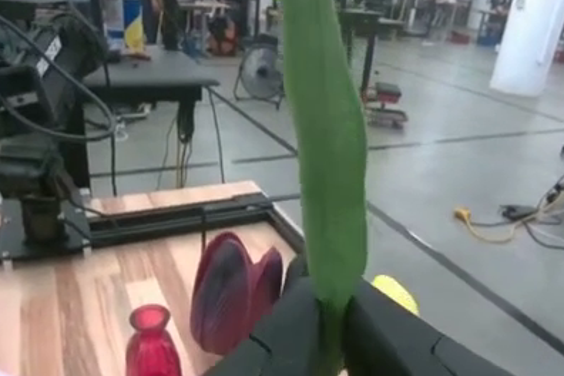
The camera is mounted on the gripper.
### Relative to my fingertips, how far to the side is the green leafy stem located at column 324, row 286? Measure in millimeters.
left by 2 millimetres

